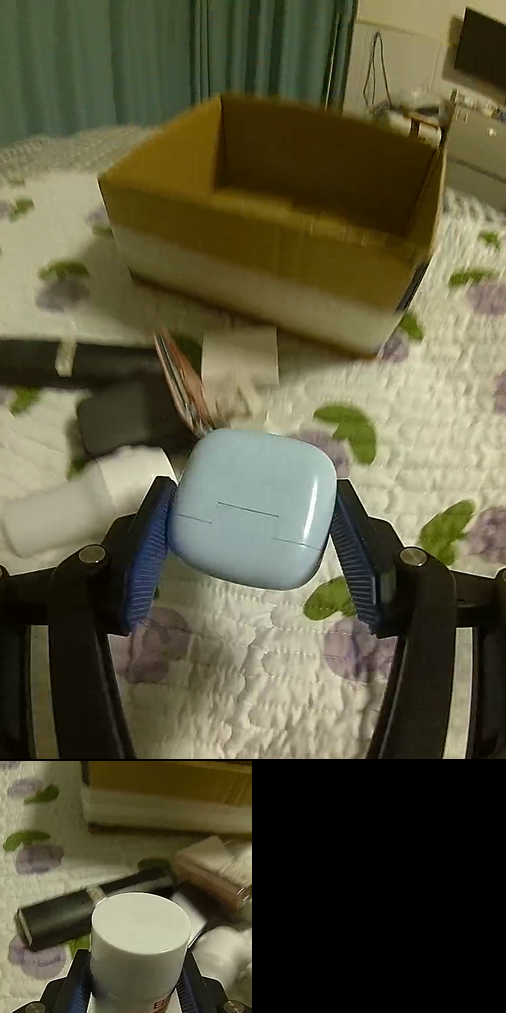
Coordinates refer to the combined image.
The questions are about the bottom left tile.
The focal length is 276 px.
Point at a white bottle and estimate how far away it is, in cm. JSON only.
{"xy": [136, 956], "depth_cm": 8.1}
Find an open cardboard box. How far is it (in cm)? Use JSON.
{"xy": [182, 777], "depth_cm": 22.4}
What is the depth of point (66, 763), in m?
0.358
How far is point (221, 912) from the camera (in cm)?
23.9
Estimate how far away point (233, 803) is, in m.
0.253
